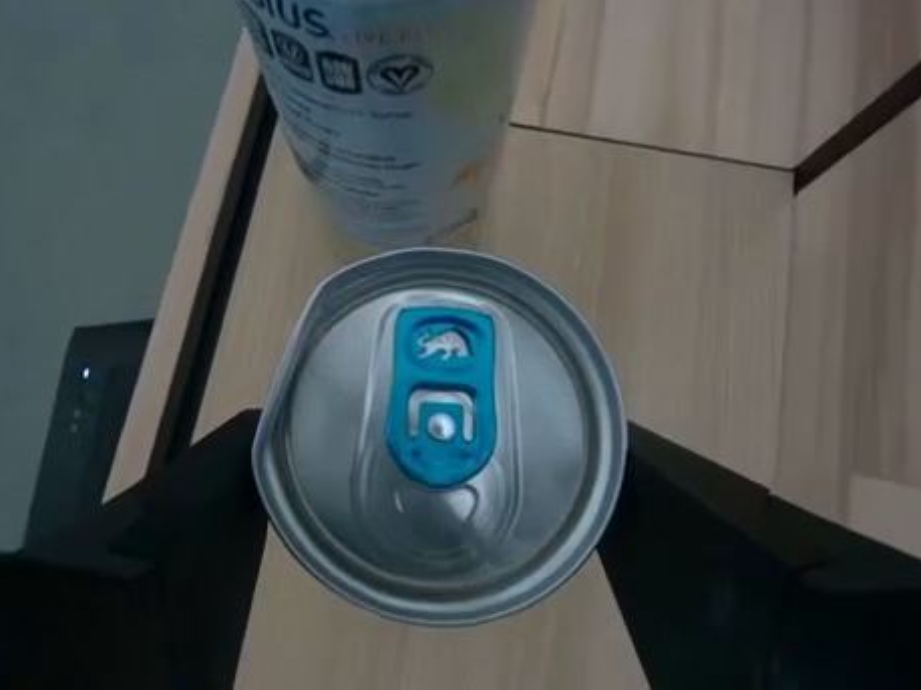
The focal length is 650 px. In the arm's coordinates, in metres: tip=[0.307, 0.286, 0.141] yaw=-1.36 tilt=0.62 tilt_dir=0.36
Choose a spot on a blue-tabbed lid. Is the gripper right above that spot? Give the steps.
Blue-tabbed lid: pixel (441, 421)
Spot straight below the gripper: (444, 447)
Offset right in the picture ≈ 0.000 m
Offset up in the picture ≈ 0.001 m
Picture right, in the arm's axes = (cos(yaw), sin(yaw)) = (cos(-1.36), sin(-1.36)) = (0.209, -0.978)
Picture up, in the arm's axes = (-sin(yaw), cos(yaw)) = (0.978, 0.209)
Move = offset right · picture right + offset up · picture up = 0.000 · (0.209, -0.978) + 0.001 · (0.978, 0.209) = (0.001, 0.000) m
New position = tip + move = (0.307, 0.286) + (0.001, 0.000) = (0.308, 0.286) m
Length of the move = √(0.001² + 0.000²) = 0.001 m
Lined up (within 0.02 m)? 0.001 < 0.02, so yes
